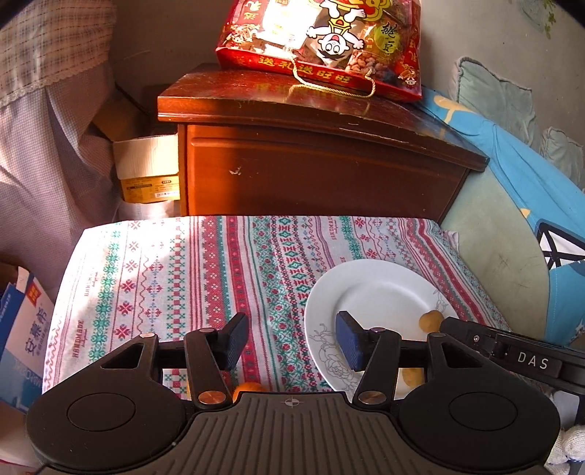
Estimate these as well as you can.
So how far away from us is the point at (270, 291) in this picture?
29.6 centimetres
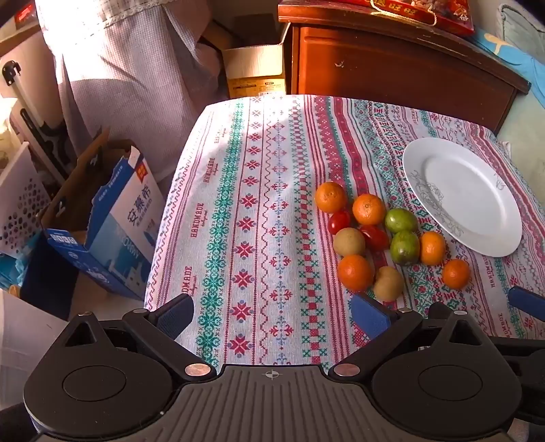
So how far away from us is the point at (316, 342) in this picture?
18.2 centimetres
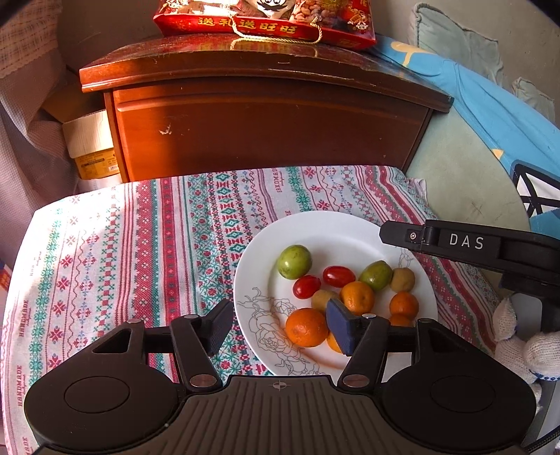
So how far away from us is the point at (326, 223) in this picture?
29.0 centimetres
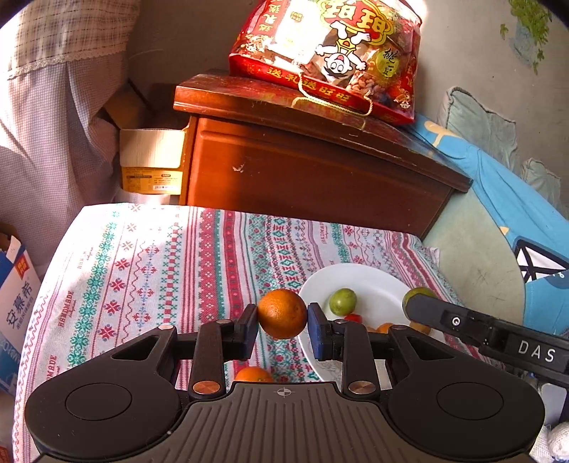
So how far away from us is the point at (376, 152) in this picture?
33.2 centimetres
